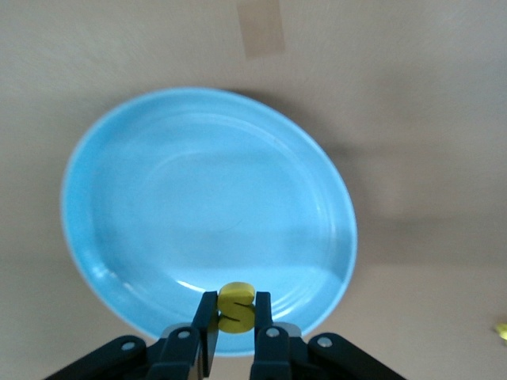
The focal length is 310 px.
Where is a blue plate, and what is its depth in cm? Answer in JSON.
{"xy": [196, 191], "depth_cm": 21.2}
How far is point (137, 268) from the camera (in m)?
0.238
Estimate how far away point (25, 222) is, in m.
0.248
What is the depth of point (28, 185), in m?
0.235
